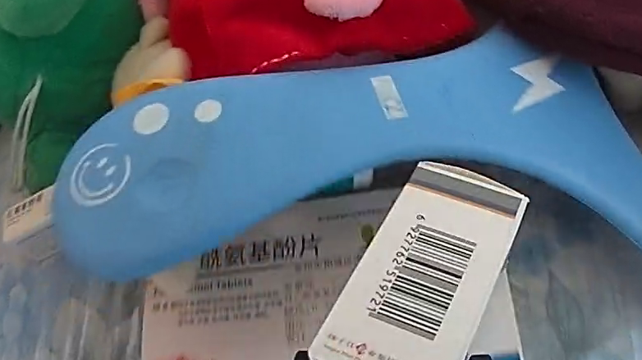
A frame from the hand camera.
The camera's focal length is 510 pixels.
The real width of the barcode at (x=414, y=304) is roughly 1.4 cm.
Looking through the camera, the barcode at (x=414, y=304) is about 10.9 cm away.
